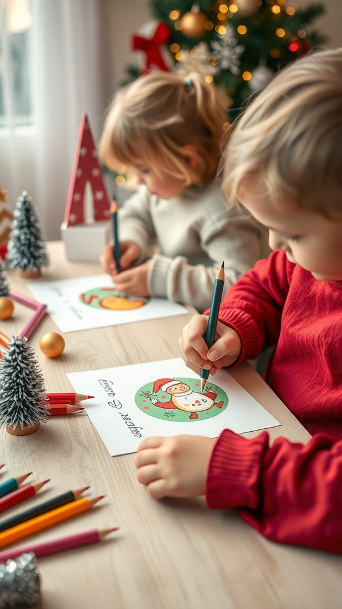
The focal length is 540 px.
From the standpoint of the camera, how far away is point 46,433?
617 millimetres

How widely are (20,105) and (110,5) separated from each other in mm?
534

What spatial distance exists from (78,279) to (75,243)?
129 mm

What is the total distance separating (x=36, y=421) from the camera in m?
0.61

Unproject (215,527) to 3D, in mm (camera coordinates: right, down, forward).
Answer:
(41, 204, 495)

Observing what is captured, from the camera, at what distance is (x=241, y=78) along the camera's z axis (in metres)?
1.88

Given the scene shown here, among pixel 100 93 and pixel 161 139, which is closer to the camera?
pixel 161 139

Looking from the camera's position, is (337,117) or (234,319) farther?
(234,319)

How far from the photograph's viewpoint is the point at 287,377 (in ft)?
2.64

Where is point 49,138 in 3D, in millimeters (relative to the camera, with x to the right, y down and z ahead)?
(-485, -661, 2156)

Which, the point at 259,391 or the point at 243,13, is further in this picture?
the point at 243,13

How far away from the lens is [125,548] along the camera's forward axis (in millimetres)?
468

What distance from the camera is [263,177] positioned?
0.57 metres

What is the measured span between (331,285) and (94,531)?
450mm

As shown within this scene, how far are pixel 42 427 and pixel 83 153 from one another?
75 centimetres

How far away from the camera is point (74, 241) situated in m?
1.19

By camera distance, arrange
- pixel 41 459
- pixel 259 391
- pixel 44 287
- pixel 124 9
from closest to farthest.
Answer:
pixel 41 459 → pixel 259 391 → pixel 44 287 → pixel 124 9

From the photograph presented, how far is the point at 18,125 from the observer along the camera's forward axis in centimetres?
216

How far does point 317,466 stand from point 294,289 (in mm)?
341

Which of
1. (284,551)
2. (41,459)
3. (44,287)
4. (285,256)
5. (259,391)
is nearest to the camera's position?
(284,551)

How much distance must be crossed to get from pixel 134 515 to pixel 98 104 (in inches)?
79.0

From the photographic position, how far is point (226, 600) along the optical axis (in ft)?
1.39

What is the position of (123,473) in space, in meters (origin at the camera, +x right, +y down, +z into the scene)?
(-0.05, 0.17, 0.56)
